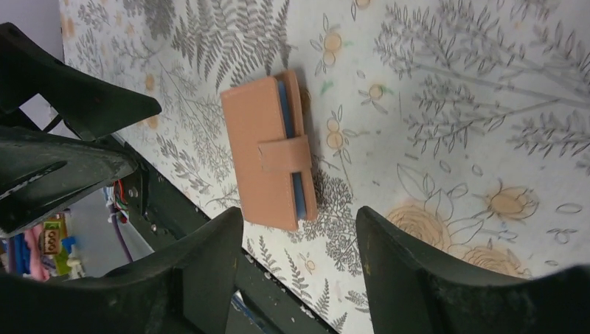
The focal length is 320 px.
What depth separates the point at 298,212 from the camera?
220mm

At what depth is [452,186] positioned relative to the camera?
16.7 cm

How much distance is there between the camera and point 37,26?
569 millimetres

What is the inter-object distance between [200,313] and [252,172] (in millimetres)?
155

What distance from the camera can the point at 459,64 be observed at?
0.507ft

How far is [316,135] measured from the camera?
220 mm

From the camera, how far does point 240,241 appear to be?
0.140 meters

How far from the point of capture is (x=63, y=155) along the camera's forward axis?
185 millimetres

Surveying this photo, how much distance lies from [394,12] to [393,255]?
13.8 cm

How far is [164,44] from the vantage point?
324mm

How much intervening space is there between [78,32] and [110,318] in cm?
55.4

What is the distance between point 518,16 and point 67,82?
296mm

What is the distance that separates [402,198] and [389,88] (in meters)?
0.065

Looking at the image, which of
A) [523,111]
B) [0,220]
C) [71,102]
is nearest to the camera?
[523,111]

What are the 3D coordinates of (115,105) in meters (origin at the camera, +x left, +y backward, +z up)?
(0.147, -0.264, 0.051)

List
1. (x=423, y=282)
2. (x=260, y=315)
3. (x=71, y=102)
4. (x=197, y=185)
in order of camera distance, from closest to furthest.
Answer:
(x=423, y=282) < (x=71, y=102) < (x=260, y=315) < (x=197, y=185)

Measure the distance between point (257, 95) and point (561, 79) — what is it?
0.529ft

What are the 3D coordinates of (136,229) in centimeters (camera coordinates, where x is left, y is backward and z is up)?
(22.9, -46.1, -9.1)

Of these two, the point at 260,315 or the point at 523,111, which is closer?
the point at 523,111

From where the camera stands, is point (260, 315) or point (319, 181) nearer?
point (319, 181)

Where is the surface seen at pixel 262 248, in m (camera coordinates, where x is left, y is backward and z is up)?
(0.028, -0.283, -0.072)

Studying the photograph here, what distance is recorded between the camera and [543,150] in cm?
13.8

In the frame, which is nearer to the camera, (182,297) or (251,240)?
(182,297)
